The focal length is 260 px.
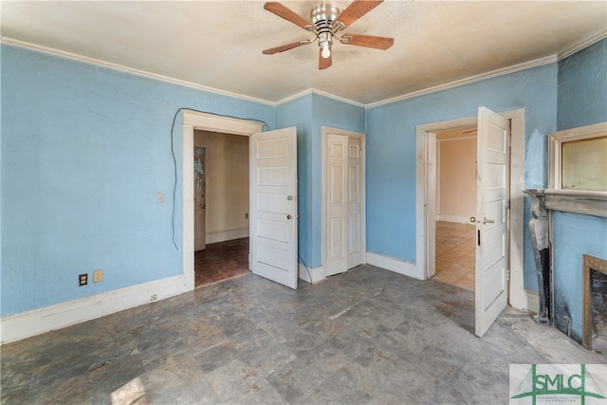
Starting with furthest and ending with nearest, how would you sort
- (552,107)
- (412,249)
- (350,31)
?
(412,249) > (552,107) > (350,31)

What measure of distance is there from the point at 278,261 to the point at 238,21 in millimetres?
2637

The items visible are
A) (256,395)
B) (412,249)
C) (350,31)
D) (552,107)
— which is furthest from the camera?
(412,249)

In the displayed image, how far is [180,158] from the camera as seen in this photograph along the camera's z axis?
3160mm

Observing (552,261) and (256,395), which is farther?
(552,261)

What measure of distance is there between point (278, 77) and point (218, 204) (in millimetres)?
3600

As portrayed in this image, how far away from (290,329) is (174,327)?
110 centimetres

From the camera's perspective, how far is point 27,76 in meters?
2.30

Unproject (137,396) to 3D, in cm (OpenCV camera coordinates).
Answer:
(-106, 125, 167)

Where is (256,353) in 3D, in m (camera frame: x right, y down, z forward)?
(-0.38, 1.21, 2.09)

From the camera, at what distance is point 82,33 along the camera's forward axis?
2.14 meters

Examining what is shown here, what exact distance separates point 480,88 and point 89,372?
179 inches

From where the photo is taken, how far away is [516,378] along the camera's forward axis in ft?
5.88

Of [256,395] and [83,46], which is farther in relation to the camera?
[83,46]

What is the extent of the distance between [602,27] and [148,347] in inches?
177

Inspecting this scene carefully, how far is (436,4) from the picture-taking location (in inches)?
70.3

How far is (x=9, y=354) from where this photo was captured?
2.10 m

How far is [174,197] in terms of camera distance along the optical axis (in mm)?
3141

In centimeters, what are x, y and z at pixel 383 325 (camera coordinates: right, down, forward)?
(76, 117, 246)

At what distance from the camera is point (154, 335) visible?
7.69 feet

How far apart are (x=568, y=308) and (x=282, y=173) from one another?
3.12 metres

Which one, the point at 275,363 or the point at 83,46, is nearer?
the point at 275,363

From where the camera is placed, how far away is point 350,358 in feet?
6.64
